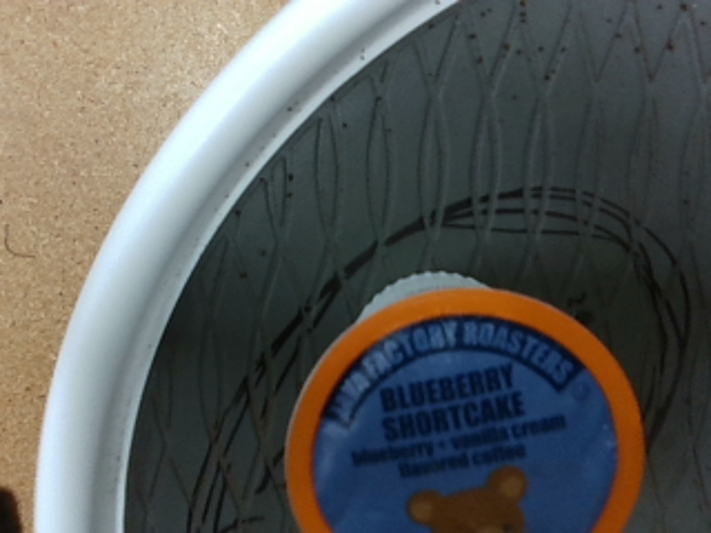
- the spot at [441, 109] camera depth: 5 in
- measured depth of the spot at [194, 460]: 6 in
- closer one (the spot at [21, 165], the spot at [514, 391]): the spot at [514, 391]
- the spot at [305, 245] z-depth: 5 in
